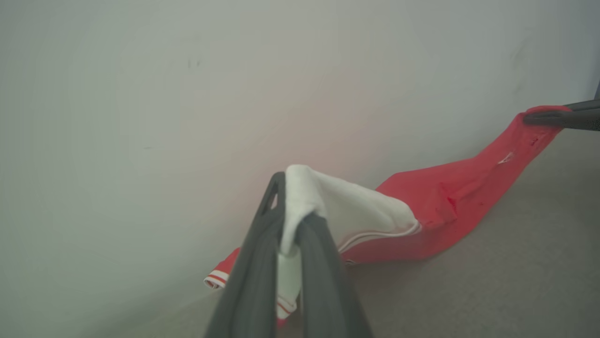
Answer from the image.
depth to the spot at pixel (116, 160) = 34.2 cm.
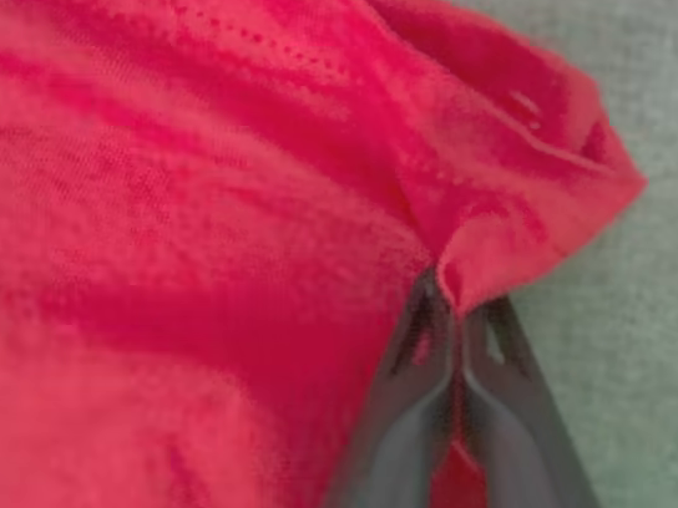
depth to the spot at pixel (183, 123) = 11.3 cm.
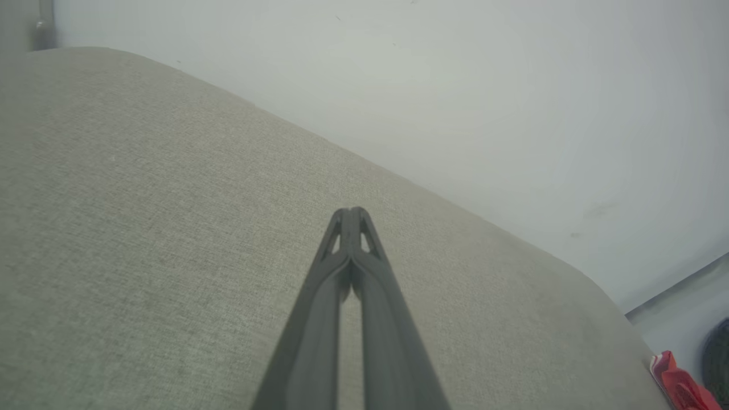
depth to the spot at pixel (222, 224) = 22.9 cm.
